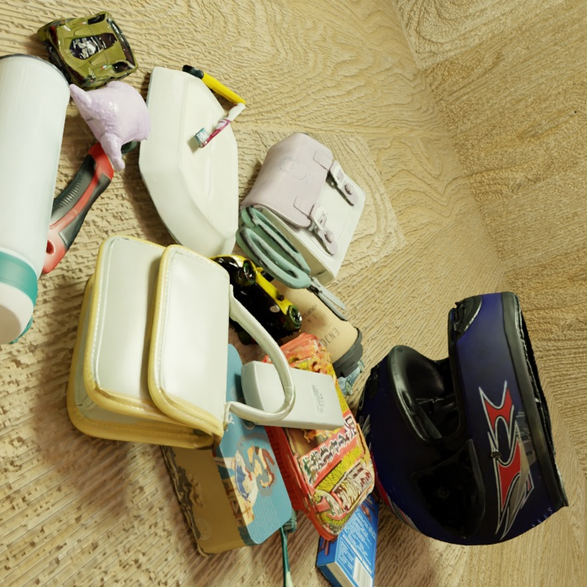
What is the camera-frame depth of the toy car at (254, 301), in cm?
78.8
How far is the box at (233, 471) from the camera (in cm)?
65.9
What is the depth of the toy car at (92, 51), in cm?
73.0
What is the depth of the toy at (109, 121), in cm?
69.4
